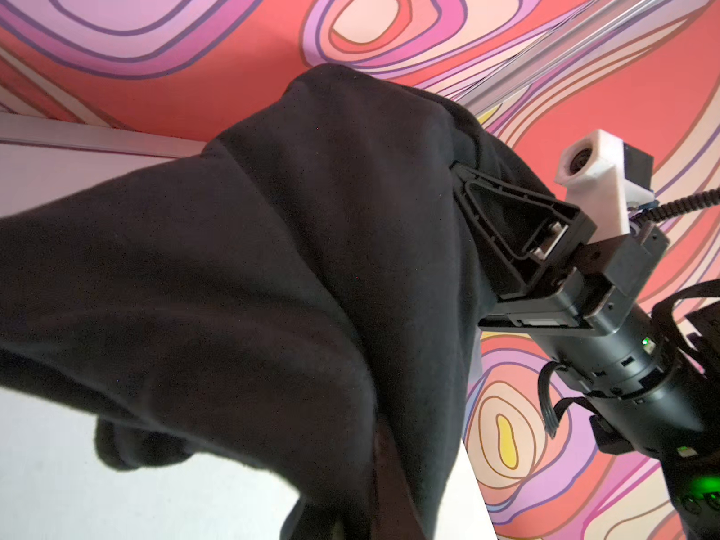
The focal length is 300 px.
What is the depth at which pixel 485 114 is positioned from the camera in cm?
48.8

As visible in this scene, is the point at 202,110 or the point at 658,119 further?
the point at 658,119

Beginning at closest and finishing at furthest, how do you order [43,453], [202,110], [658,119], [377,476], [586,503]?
[377,476], [43,453], [202,110], [658,119], [586,503]

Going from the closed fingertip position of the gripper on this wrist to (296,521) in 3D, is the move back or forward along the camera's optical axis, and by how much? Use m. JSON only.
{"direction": "back", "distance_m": 0.036}

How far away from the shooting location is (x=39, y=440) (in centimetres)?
16.9

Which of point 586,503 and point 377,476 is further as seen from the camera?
point 586,503

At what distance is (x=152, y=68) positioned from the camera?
0.232 metres

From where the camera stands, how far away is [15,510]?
0.156 m

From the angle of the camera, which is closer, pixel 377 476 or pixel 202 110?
pixel 377 476

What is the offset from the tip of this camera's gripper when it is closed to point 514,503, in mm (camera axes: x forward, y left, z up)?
(466, -280, -340)

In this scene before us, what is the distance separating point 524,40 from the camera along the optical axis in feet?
1.347

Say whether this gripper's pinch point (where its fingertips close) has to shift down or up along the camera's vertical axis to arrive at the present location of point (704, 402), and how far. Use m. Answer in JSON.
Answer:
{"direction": "down", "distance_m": 0.022}

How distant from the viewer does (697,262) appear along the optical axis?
0.382 meters

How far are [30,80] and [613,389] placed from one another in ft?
1.413

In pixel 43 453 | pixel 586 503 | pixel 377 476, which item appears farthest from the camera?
pixel 586 503

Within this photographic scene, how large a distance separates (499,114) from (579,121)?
0.104 metres

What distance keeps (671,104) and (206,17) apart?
1.659 ft

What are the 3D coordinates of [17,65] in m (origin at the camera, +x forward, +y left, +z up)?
(0.189, 0.230, 0.128)

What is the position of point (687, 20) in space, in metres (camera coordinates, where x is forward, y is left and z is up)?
(0.361, -0.372, 0.267)

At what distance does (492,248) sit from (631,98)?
0.386 meters

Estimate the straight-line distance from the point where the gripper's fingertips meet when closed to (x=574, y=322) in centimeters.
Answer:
13.1

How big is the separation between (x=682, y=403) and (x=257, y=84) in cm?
39.3

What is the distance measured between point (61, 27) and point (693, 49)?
0.604 metres

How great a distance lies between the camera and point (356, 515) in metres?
0.064

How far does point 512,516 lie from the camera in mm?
569

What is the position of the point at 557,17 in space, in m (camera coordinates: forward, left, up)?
(0.390, -0.248, 0.298)

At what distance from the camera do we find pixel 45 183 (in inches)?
7.95
